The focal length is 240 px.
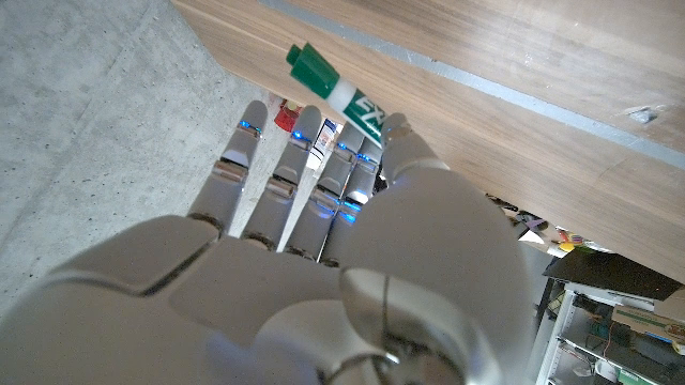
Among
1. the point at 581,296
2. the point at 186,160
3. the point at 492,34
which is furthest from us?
the point at 581,296

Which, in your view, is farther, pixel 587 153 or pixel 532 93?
pixel 587 153

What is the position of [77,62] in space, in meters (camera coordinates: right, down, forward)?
(-0.375, -0.181, 0.341)

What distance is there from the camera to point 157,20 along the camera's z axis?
0.41 metres

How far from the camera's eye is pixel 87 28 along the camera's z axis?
13.25 inches

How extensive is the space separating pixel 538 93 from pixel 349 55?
219mm

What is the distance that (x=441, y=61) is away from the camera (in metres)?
0.26

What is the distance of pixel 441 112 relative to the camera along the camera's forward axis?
336mm

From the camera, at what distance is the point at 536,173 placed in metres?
0.36

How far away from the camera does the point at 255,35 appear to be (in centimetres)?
38.4

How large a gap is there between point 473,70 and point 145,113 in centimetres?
55.9

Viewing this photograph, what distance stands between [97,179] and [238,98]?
37.7cm

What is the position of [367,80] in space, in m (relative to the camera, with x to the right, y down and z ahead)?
(0.044, -0.161, 0.351)

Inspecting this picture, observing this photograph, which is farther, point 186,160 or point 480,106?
point 186,160

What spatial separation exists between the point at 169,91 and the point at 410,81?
0.48m

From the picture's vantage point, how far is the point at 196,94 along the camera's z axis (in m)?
0.55

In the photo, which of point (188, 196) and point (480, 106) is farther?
point (188, 196)

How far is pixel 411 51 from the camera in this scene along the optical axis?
0.27 metres

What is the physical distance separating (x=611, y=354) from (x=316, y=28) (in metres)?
2.61

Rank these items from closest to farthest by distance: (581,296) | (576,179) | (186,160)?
(576,179), (186,160), (581,296)

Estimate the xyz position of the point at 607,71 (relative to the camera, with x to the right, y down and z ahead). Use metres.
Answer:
(0.219, -0.096, 0.193)

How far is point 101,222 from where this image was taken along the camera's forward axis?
469 millimetres

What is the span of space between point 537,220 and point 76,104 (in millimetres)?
917
